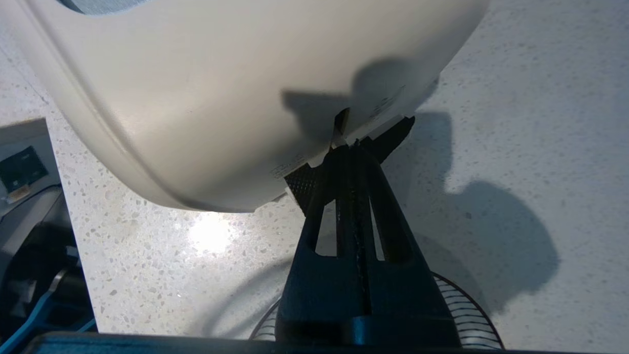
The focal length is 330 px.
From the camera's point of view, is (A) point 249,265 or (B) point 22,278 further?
(B) point 22,278

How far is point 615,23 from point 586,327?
0.811ft

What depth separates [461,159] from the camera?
9.93 inches

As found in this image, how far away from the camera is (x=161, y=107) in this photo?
76mm

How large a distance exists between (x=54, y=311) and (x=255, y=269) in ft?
2.78

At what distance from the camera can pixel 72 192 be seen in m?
0.23

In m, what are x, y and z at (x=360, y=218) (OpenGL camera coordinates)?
(0.013, -0.012, -0.092)

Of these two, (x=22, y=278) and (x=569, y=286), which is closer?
(x=569, y=286)

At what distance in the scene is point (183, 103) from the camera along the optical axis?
76mm

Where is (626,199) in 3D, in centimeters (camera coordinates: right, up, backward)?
(25.3, -1.8, -25.9)

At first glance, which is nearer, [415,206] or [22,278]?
[415,206]

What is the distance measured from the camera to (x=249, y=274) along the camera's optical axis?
23.8cm

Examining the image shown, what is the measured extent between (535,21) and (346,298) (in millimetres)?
298

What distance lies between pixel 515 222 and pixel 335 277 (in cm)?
23.1

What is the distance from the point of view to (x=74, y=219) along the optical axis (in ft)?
0.76

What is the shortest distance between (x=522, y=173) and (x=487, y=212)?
0.139 feet

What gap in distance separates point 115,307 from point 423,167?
0.811ft

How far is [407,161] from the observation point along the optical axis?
0.25 metres

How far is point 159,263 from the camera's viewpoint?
235 millimetres

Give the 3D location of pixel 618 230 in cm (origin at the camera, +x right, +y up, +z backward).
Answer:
(24.5, -4.3, -25.8)

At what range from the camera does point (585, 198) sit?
0.26 metres
